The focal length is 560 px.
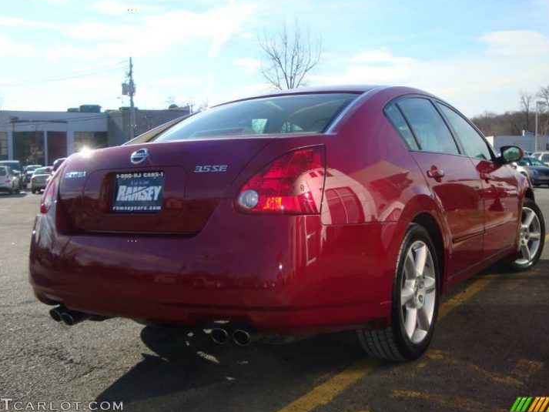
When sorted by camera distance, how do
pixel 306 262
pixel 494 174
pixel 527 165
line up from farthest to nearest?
pixel 527 165 > pixel 494 174 > pixel 306 262

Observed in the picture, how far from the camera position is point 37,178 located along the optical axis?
3017 cm

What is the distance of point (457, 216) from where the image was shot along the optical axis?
147 inches

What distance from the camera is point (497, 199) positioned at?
14.9 feet

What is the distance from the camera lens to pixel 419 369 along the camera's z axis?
306 centimetres

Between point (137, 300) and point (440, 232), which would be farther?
point (440, 232)

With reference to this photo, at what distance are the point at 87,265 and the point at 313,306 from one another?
1130 millimetres

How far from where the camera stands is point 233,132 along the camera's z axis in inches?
126

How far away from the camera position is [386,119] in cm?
325

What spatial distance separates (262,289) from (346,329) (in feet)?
1.74

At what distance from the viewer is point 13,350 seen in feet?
11.4

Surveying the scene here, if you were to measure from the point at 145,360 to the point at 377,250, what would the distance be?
1541 mm

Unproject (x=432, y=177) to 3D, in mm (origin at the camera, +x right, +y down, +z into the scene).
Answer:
(976, -176, 3469)

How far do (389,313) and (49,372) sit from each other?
6.15 feet

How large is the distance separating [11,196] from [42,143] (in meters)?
41.7

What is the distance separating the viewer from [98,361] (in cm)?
330

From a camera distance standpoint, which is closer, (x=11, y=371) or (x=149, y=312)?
(x=149, y=312)

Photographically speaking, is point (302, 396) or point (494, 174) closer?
point (302, 396)

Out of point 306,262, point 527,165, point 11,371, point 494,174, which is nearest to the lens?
point 306,262

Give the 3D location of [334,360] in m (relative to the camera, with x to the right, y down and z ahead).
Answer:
(0.35, 0.89, 3.24)

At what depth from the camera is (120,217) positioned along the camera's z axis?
2.81 metres

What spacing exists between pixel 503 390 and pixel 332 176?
4.48 feet

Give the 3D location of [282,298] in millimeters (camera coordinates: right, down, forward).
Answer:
(33, 399, 2438)
